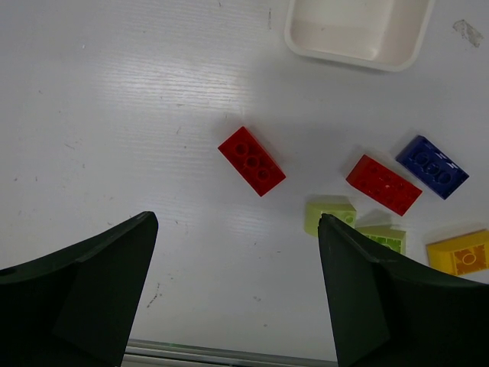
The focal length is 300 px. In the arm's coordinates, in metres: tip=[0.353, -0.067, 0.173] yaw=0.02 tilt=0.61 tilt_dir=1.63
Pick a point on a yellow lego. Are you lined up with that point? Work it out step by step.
Yellow lego: at (461, 255)
Going straight down, the gripper lands at: (242, 164)
Error right in the picture ≈ 0.225 m
Error up in the picture ≈ -0.092 m
Picture right, in the arm's axes = (cos(yaw), sin(yaw)) = (cos(0.02), sin(0.02)) = (1.000, 0.020)
Picture up, in the arm's axes = (-sin(yaw), cos(yaw)) = (-0.020, 1.000)
Move = error right × picture right + error up × picture up = 0.225 × (1.000, 0.020) + (-0.092) × (-0.020, 1.000) = (0.227, -0.087) m
Target = tip + move = (0.353, -0.067) + (0.227, -0.087) = (0.580, -0.154) m
Distance to move = √(0.227² + (-0.087)²) = 0.243 m
Lined up (within 0.02 m)? 0.243 ≥ 0.02, so no
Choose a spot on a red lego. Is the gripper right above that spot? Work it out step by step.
Red lego: at (241, 149)
Going straight down, the gripper lands at: (242, 164)
Error right in the picture ≈ -0.001 m
Error up in the picture ≈ 0.014 m
Picture right, in the arm's axes = (cos(yaw), sin(yaw)) = (cos(0.02), sin(0.02)) = (1.000, 0.020)
Picture up, in the arm's axes = (-sin(yaw), cos(yaw)) = (-0.020, 1.000)
Move = error right × picture right + error up × picture up = -0.001 × (1.000, 0.020) + 0.014 × (-0.020, 1.000) = (-0.001, 0.014) m
Target = tip + move = (0.353, -0.067) + (-0.001, 0.014) = (0.352, -0.053) m
Distance to move = √((-0.001)² + 0.014²) = 0.014 m
Lined up (within 0.02 m)? 0.014 < 0.02, so yes
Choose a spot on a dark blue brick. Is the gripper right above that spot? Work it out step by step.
Dark blue brick: at (422, 157)
Going straight down, the gripper lands at: (242, 164)
Error right in the picture ≈ 0.172 m
Error up in the picture ≈ 0.009 m
Picture right, in the arm's axes = (cos(yaw), sin(yaw)) = (cos(0.02), sin(0.02)) = (1.000, 0.020)
Picture up, in the arm's axes = (-sin(yaw), cos(yaw)) = (-0.020, 1.000)
Move = error right × picture right + error up × picture up = 0.172 × (1.000, 0.020) + 0.009 × (-0.020, 1.000) = (0.172, 0.012) m
Target = tip + move = (0.353, -0.067) + (0.172, 0.012) = (0.525, -0.055) m
Distance to move = √(0.172² + 0.012²) = 0.172 m
Lined up (within 0.02 m)? 0.172 ≥ 0.02, so no
